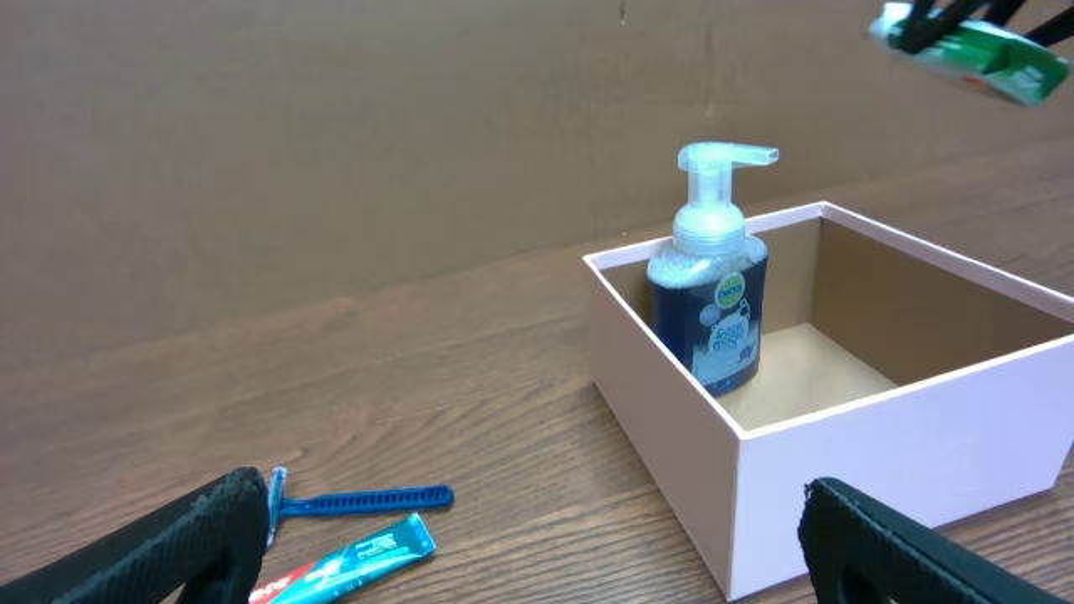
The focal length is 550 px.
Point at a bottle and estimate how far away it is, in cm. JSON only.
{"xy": [707, 267], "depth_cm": 31.8}
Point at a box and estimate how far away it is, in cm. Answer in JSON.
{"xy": [908, 396], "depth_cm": 21.0}
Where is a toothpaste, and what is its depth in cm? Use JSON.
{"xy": [393, 547], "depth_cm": 28.8}
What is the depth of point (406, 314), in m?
0.545
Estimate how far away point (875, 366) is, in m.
0.375
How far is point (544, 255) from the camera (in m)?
0.626
